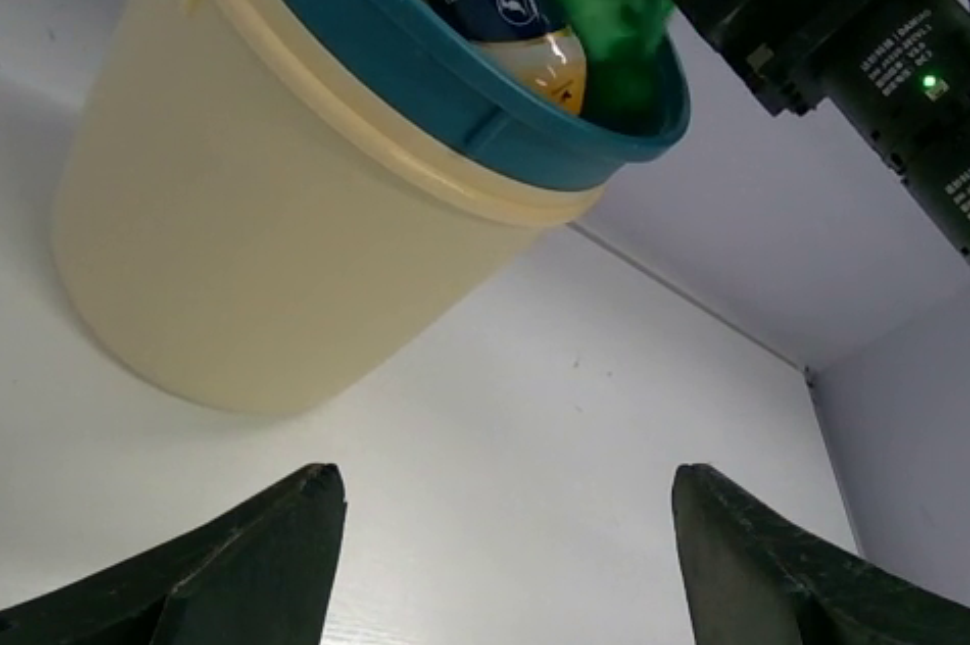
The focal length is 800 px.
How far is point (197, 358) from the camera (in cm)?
40.6
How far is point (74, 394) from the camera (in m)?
0.407
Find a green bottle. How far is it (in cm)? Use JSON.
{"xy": [615, 7], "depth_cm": 36.0}
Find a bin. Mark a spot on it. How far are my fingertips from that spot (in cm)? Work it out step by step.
Where the fingertips would meet: at (505, 478), depth ≈ 14.9 cm
Bin: at (260, 227), depth ≈ 32.9 cm
Ahead = object depth - fingertip depth = 32.9 - 14.9 = 18.0 cm
Right of the fingertips ≈ -10.8 cm
Down from the fingertips ≈ -8.4 cm
Total distance = √(ahead² + right² + down²) = √(18.0² + (-10.8)² + (-8.4)²) = 22.6 cm
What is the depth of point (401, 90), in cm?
27.6
